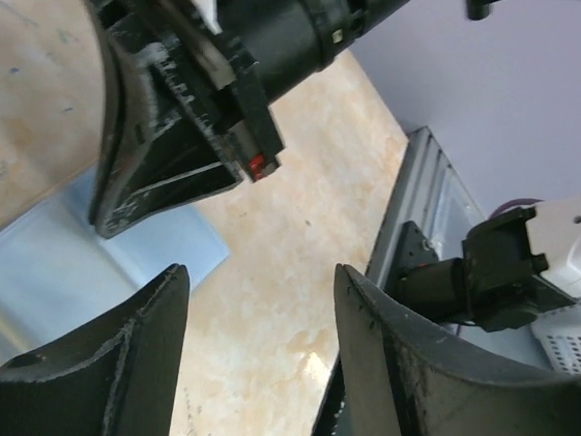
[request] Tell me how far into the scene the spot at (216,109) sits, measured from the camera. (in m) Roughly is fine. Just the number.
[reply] 0.18
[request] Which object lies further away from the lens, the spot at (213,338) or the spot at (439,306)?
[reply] spot at (439,306)
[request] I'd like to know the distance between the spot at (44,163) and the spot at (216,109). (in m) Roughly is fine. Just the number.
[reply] 0.12
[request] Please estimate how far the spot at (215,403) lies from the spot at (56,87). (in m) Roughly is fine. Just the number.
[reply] 0.21
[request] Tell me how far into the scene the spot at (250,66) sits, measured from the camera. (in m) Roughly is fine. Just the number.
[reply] 0.15
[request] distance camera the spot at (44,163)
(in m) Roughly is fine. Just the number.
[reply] 0.24
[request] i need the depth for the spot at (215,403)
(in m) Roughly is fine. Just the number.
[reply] 0.27
